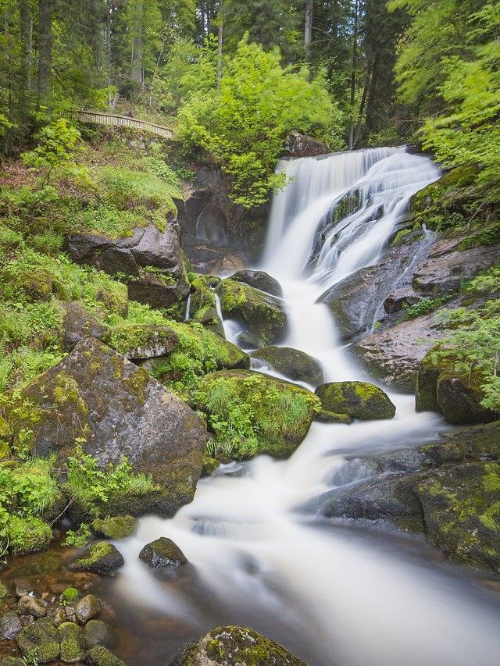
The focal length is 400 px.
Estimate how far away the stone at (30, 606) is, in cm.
310.9
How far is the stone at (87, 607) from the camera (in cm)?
322.5
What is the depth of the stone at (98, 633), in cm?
307.2
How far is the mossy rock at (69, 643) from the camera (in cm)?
288.7
